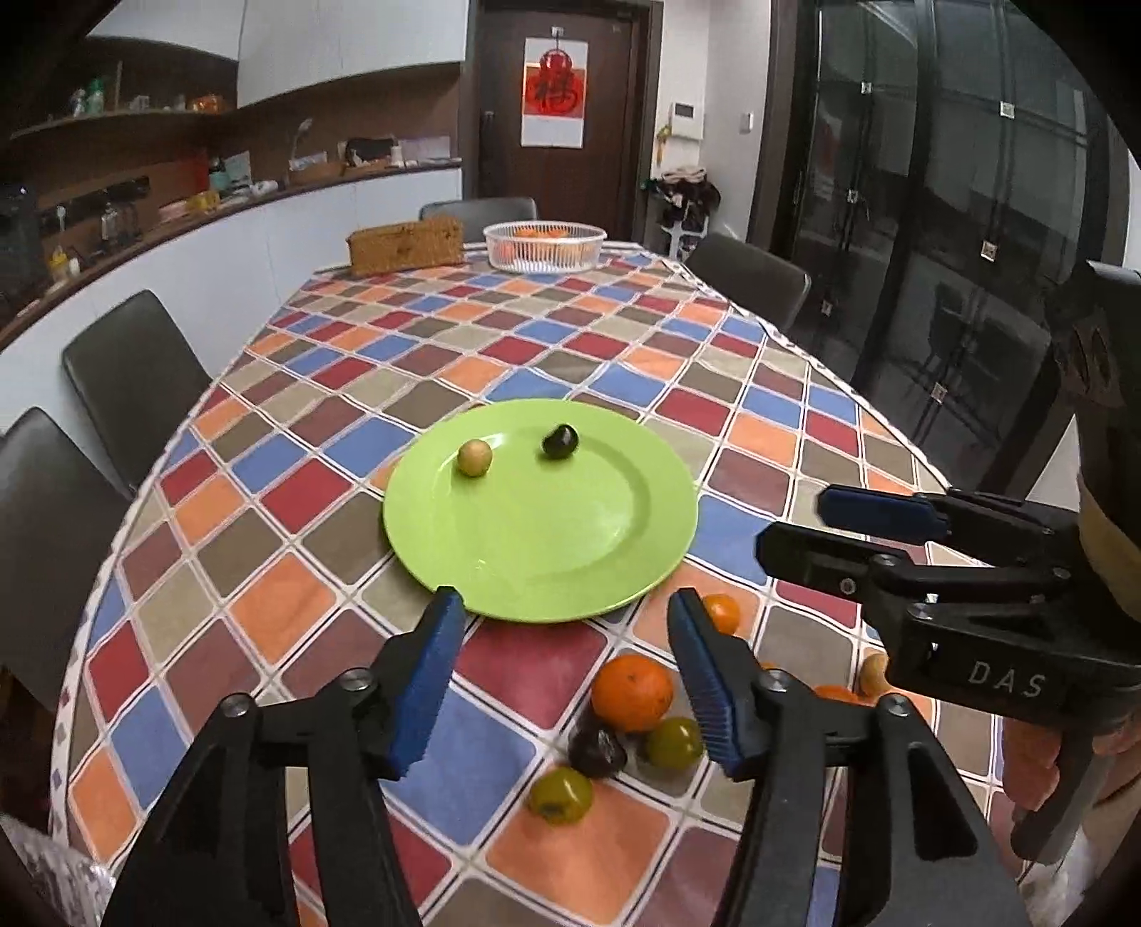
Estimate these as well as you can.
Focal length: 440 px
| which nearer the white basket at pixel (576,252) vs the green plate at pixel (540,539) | The green plate |
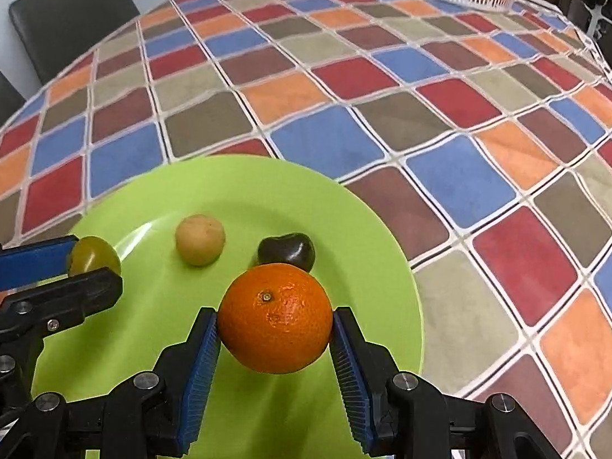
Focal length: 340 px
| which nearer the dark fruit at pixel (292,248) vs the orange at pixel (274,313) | The orange |
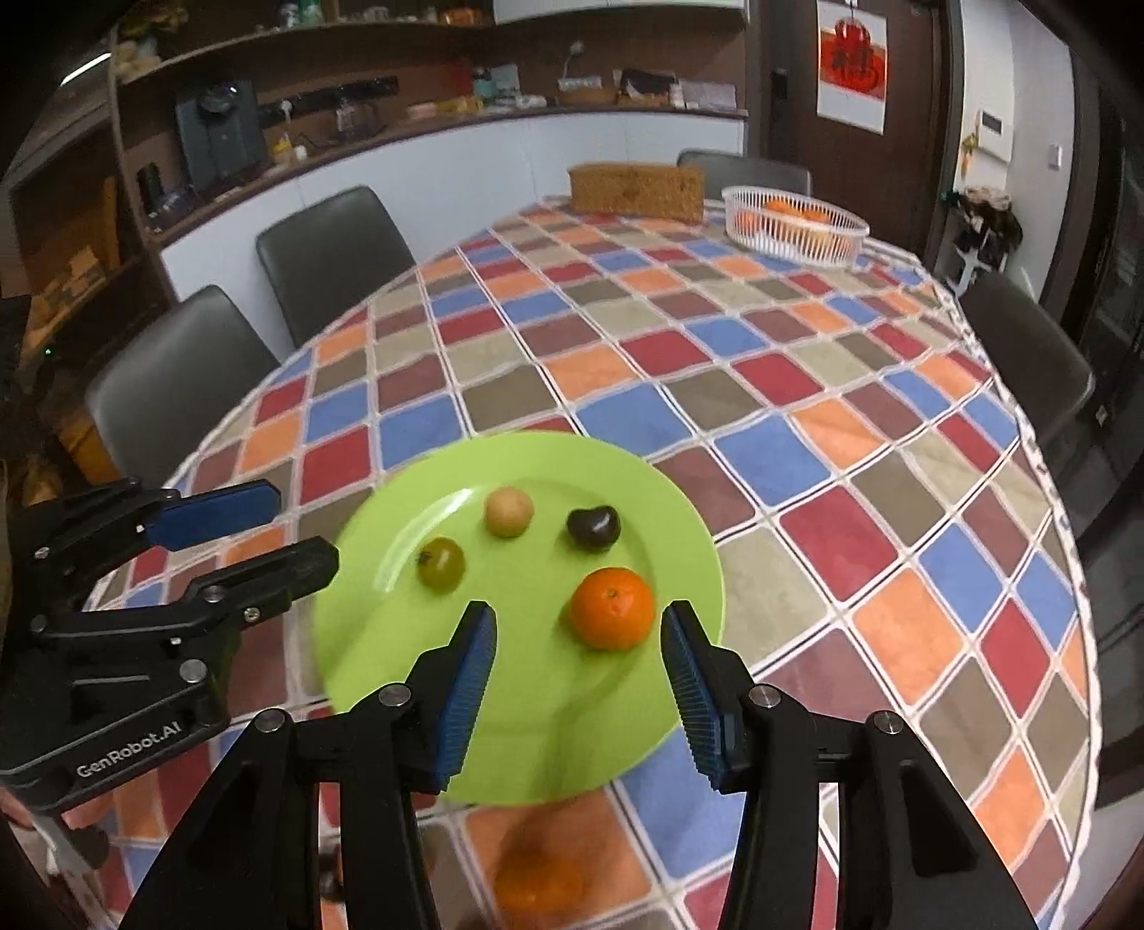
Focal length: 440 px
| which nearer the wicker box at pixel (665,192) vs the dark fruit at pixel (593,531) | The dark fruit |
